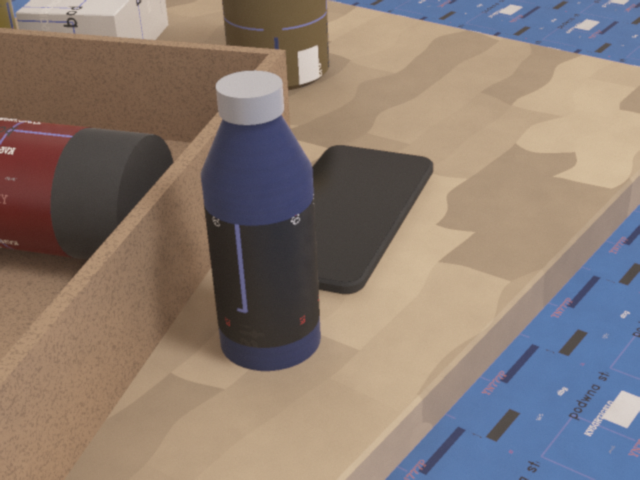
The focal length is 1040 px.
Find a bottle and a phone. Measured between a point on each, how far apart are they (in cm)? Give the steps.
Bottle: pixel (261, 228), depth ≈ 47.7 cm
Phone: pixel (361, 210), depth ≈ 63.6 cm
Gap across the image ≈ 5.4 cm
Depth gap = 63.6 − 47.7 = 15.9 cm
Distance = √(gap across the image² + depth gap²) = √(5.4² + 15.9²) = 16.8 cm
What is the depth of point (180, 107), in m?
0.722
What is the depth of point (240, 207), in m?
0.472
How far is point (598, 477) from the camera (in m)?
1.286
